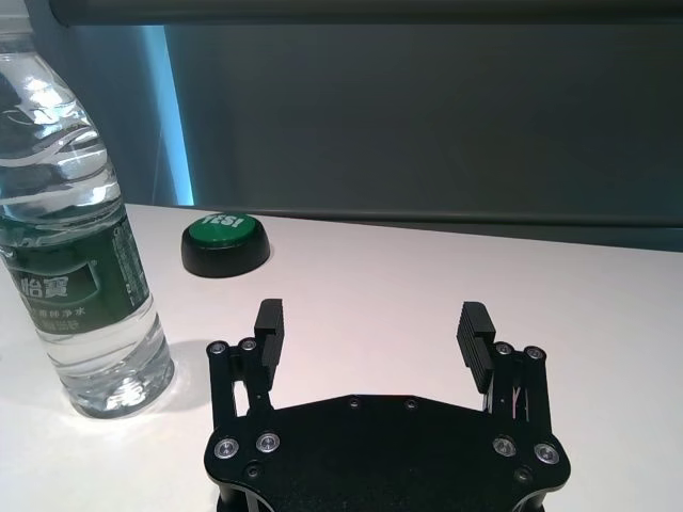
depth gap the surface at [316, 123] vs the surface at [194, 454] ... 68.7 cm
3D dist the surface at [212, 170] to the surface at [411, 165] ... 47.0 cm
proximity winner the surface at [637, 169] vs the surface at [425, 349] ... the surface at [425, 349]
sensor-to-surface at [411, 165] distance ... 95.1 cm
which farther the surface at [583, 332] or the surface at [212, 170] ... the surface at [212, 170]
